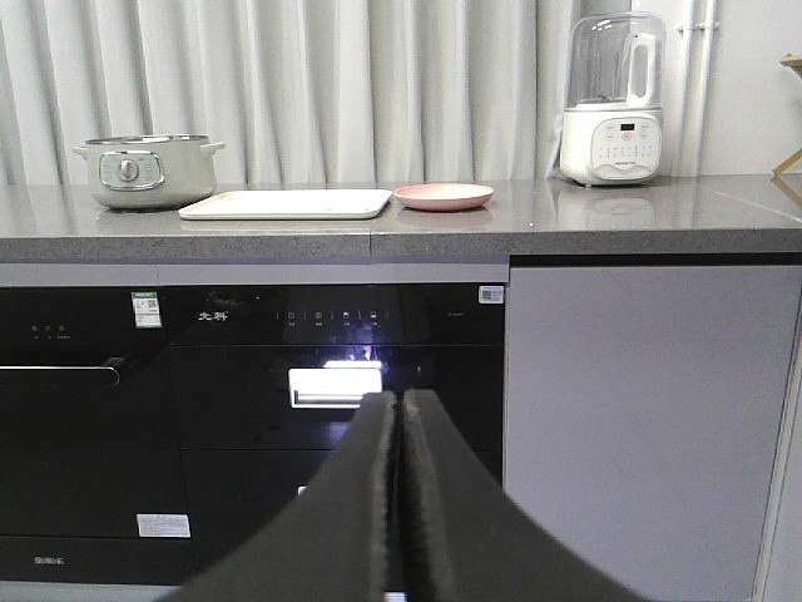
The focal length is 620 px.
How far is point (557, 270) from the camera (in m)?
1.016
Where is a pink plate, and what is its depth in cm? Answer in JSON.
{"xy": [478, 195], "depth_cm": 116.6}
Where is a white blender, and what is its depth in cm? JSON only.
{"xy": [614, 113], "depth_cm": 134.9}
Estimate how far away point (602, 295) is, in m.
1.023
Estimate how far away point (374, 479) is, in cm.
8.4
